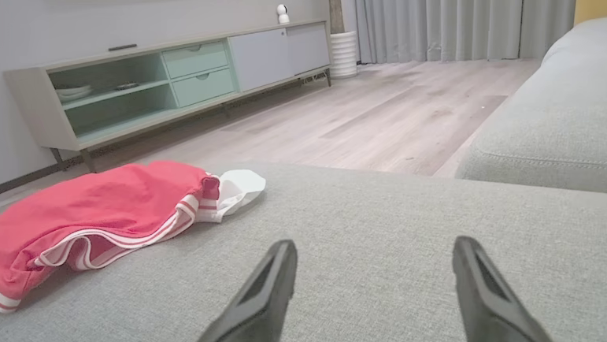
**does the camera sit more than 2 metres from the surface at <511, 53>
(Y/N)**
Y

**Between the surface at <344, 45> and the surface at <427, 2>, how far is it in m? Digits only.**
0.97

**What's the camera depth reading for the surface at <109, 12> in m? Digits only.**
2.35

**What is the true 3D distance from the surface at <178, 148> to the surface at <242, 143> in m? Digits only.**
0.36

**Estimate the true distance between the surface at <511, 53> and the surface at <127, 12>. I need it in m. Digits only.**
2.99

